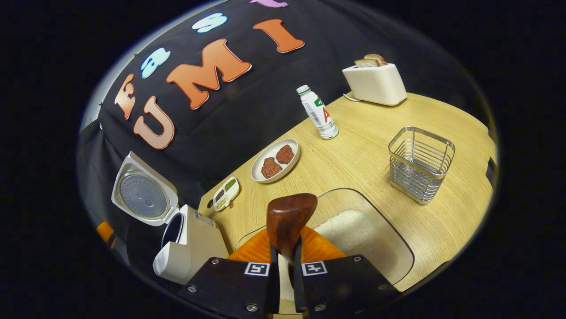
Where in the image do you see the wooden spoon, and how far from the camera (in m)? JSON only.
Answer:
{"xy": [290, 217], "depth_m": 0.078}

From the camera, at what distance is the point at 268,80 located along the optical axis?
1.752 ft

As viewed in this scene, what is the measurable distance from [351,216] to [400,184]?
0.357ft

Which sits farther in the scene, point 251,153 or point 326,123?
point 251,153

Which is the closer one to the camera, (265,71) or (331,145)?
(331,145)

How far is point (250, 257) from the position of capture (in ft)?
0.248

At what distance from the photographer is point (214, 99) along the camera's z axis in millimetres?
531

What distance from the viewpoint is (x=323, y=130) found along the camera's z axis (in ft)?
1.316

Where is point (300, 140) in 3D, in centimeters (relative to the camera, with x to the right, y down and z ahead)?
(6.0, -9.5, 53.0)

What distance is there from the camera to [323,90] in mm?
608

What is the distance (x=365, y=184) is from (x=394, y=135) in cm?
17.3

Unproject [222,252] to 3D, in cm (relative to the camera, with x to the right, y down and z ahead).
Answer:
(-15.3, 25.1, 25.9)

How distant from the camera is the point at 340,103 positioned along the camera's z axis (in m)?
0.561

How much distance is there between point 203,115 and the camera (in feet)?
1.839

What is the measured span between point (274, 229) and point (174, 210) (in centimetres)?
47.8

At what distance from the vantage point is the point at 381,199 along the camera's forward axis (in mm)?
202

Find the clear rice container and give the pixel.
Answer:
(388, 248)

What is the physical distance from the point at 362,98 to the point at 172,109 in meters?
0.849

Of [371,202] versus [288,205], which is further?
[371,202]
